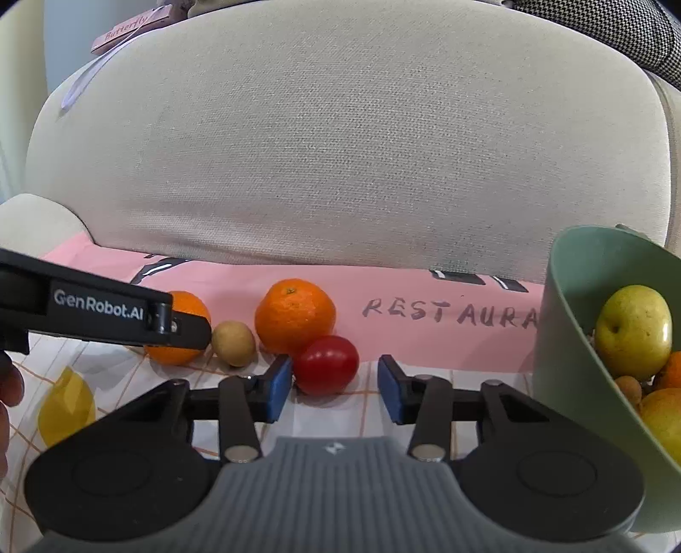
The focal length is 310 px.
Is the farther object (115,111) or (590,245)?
(115,111)

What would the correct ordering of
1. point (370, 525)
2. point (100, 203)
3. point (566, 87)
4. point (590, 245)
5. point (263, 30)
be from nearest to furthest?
point (370, 525) → point (590, 245) → point (566, 87) → point (263, 30) → point (100, 203)

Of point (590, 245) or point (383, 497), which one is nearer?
point (383, 497)

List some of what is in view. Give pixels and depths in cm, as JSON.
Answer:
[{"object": "red tomato", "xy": [326, 364], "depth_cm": 15.7}]

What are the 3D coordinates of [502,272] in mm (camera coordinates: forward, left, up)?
(262, -151, 10)

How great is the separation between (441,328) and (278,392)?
0.130 m

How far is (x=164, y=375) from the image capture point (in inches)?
6.79

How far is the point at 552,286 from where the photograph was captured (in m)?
0.109

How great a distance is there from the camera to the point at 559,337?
100mm

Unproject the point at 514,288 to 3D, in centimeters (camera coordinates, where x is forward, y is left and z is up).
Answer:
(23.3, -14.6, -0.3)

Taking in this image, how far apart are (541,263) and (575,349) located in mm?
201

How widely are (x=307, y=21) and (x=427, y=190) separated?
0.202m

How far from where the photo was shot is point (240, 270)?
0.883ft

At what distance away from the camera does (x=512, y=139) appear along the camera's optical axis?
0.223m

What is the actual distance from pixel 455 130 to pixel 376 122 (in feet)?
0.218

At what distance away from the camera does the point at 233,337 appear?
17.2 centimetres

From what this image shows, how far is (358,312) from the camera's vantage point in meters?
0.214

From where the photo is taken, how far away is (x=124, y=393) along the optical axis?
6.24 inches
